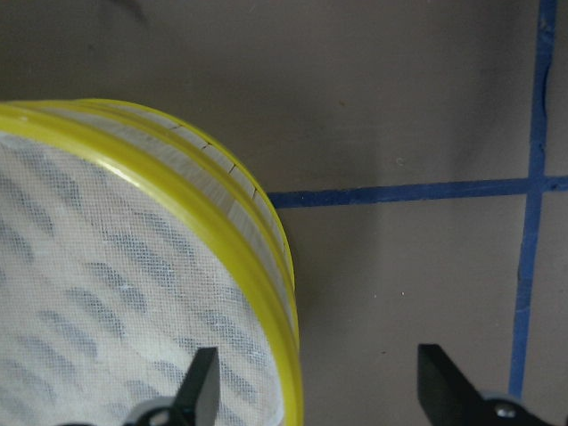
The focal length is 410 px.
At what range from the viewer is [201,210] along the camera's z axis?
5.19 inches

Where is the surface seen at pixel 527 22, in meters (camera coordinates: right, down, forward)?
(0.136, -0.106, 0.229)

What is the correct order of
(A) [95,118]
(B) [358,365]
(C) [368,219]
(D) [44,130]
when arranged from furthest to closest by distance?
(B) [358,365] > (C) [368,219] > (A) [95,118] > (D) [44,130]

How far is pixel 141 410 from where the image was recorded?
0.613 ft

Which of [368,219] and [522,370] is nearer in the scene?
[368,219]

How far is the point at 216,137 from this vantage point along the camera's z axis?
0.242 metres

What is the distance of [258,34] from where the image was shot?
229 mm

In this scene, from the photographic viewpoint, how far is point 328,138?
24.3 cm

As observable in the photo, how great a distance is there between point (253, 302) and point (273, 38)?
157mm

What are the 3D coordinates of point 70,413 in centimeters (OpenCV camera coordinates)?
(-9.6, 9.1, 18.7)

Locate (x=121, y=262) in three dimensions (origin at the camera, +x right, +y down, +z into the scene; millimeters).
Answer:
(-66, 20, 170)

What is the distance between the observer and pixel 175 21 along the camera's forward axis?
22.6 centimetres

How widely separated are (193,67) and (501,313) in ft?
0.809

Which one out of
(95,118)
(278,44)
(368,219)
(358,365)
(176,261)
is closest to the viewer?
(95,118)

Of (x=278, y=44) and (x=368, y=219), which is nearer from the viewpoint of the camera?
(x=278, y=44)

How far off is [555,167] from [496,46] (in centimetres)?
8.2

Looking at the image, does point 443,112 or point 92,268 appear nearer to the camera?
point 92,268

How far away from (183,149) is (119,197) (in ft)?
0.102

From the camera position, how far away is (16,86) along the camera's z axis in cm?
23.3

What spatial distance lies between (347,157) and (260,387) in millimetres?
135

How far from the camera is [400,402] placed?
0.938 ft

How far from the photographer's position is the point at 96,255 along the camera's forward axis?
0.555ft

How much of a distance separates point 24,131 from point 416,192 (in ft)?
0.667
